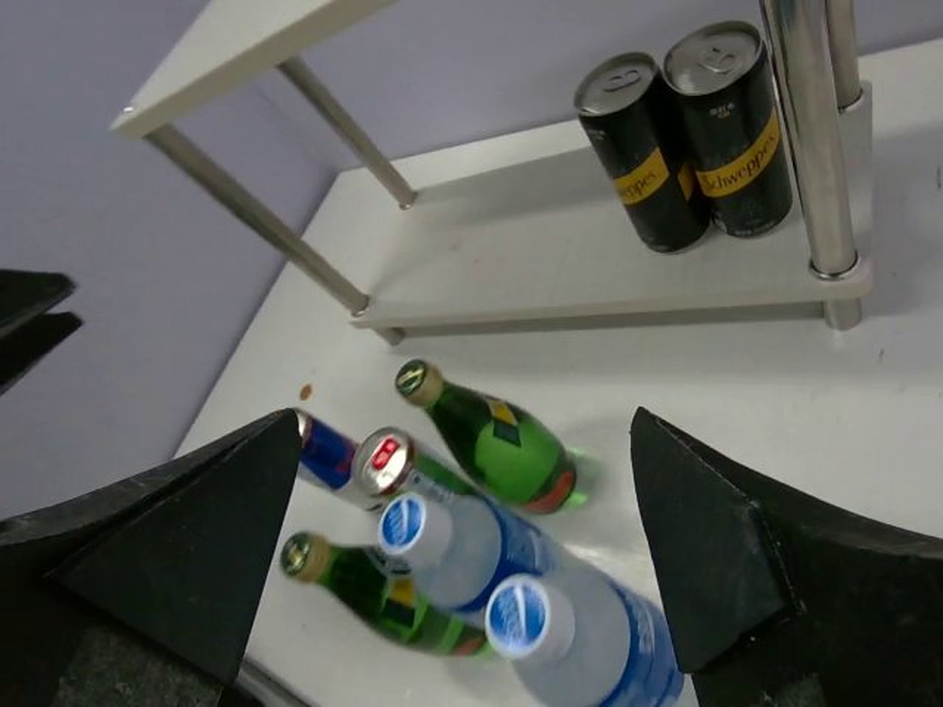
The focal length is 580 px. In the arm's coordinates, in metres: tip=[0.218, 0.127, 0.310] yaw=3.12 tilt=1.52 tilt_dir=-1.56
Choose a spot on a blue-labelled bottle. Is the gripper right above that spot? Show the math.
Blue-labelled bottle: at (460, 545)
Spot straight below the gripper: (744, 627)
Error right in the picture ≈ -0.086 m
Error up in the picture ≈ 0.015 m
Picture right, in the arm's axes = (cos(yaw), sin(yaw)) = (cos(3.12), sin(3.12)) = (-1.000, 0.022)
Picture up, in the arm's axes = (-sin(yaw), cos(yaw)) = (-0.022, -1.000)
Move = error right * picture right + error up * picture up = -0.086 * (-1.000, 0.022) + 0.015 * (-0.022, -1.000) = (0.086, -0.017) m
Goal = tip + move = (0.218, 0.127) + (0.086, -0.017) = (0.304, 0.110) m
Distance to move = sqrt(0.086^2 + (-0.017)^2) = 0.088 m
Lined up (within 0.02 m)? 0.088 >= 0.02, so no
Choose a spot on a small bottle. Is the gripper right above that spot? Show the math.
Small bottle: at (369, 581)
Spot straight below the gripper: (744, 627)
Error right in the picture ≈ -0.184 m
Error up in the picture ≈ 0.021 m
Picture right, in the arm's axes = (cos(yaw), sin(yaw)) = (cos(3.12), sin(3.12)) = (-1.000, 0.022)
Picture up, in the arm's axes = (-sin(yaw), cos(yaw)) = (-0.022, -1.000)
Move = error right * picture right + error up * picture up = -0.184 * (-1.000, 0.022) + 0.021 * (-0.022, -1.000) = (0.184, -0.025) m
Goal = tip + move = (0.218, 0.127) + (0.184, -0.025) = (0.402, 0.102) m
Distance to move = sqrt(0.184^2 + (-0.025)^2) = 0.186 m
Lined up (within 0.02 m)? 0.186 >= 0.02, so no
